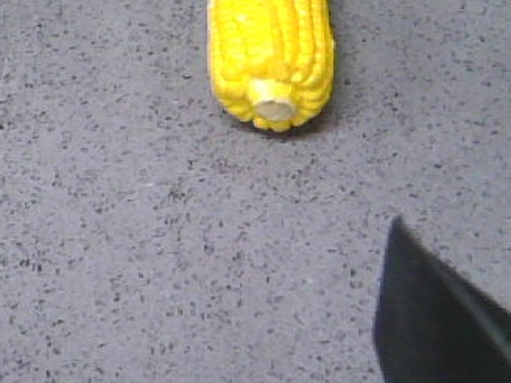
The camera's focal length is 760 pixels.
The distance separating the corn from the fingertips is 20 cm.
